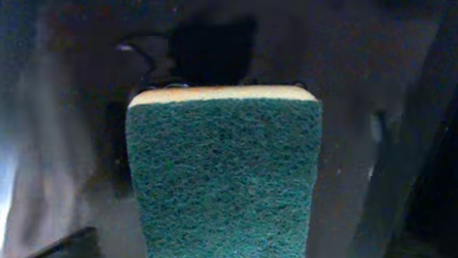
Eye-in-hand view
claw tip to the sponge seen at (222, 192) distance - 2 cm.
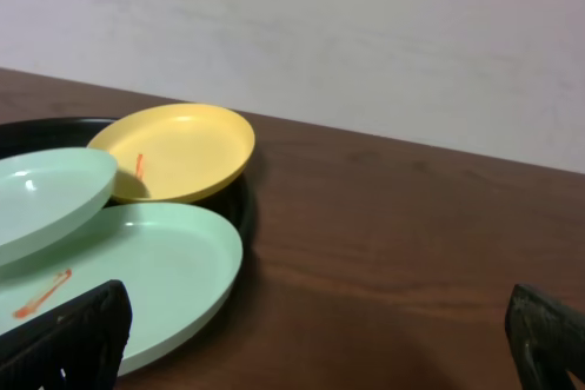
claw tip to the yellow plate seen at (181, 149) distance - 38 cm.
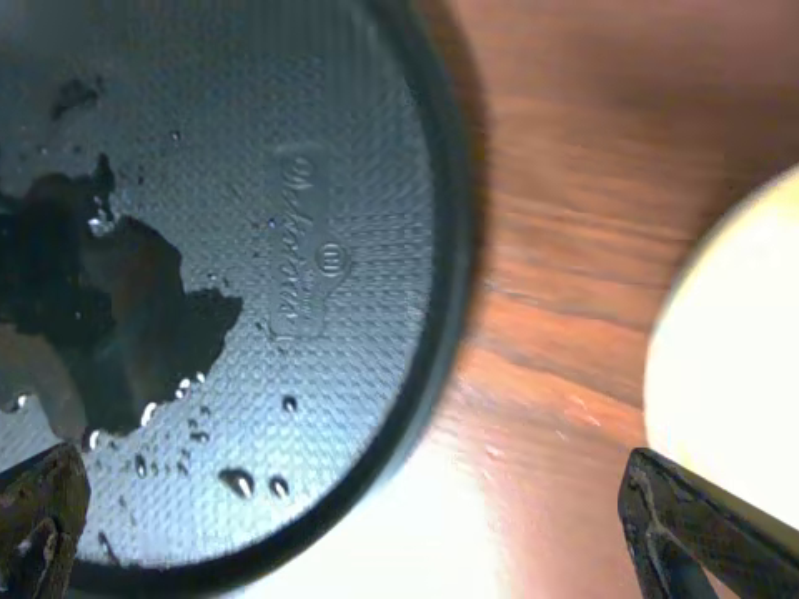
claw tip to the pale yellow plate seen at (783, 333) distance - 19 cm.
